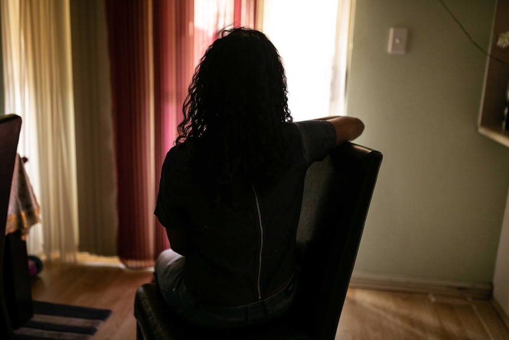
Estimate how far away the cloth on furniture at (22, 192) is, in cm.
191.8
